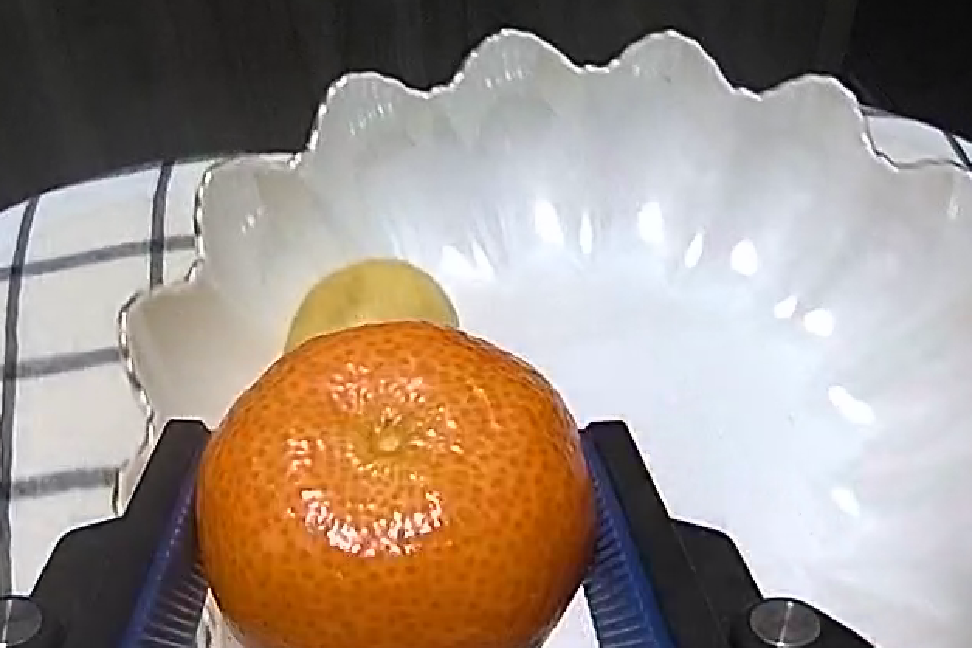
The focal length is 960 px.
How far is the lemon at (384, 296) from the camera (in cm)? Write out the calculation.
True size ≈ 4.4 cm
Edges: (299, 309), (441, 288)
Size in the image = √((441 - 299)² + (309 - 288)²) = 144 px
Distance from the camera = focal length · true size / size in the image = 960 · 4.4 / 144 = 29.3 cm
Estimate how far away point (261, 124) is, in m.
0.909
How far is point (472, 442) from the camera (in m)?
0.095
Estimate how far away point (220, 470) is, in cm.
9.8
